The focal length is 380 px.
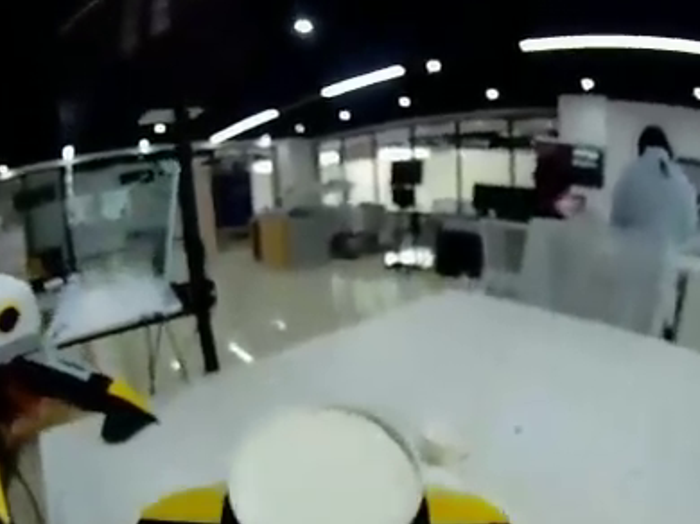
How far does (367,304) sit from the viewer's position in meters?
3.730

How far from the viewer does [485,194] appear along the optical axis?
4.897 meters

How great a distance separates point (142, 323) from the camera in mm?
572

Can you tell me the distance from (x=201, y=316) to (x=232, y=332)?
8.070 ft

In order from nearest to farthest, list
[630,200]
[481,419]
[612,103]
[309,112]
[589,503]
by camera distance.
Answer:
[589,503] < [481,419] < [630,200] < [612,103] < [309,112]

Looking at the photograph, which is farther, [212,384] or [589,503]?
[212,384]

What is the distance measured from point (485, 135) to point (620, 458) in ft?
17.894

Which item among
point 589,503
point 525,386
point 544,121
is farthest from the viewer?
point 544,121

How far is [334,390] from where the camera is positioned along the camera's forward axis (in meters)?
0.613

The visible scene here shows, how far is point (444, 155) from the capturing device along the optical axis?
17.573ft

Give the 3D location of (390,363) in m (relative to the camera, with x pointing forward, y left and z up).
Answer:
(0.713, -0.079, -0.193)

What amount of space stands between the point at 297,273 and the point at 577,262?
163.18 inches

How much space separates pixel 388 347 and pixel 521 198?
4487mm

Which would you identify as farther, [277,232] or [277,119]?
[277,119]

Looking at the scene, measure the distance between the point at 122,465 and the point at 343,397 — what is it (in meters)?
0.362

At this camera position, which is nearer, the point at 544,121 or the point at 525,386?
the point at 525,386

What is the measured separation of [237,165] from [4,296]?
5.802 meters

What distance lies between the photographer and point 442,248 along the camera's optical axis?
4570mm

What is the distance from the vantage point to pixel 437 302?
3.622 feet

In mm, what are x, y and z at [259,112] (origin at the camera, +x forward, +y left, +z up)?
(5511, 1347, 2373)

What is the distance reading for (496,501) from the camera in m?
0.342

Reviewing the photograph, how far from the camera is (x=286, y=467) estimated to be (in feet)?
0.292

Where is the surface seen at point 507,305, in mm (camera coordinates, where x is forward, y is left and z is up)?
(1064, -468, -118)
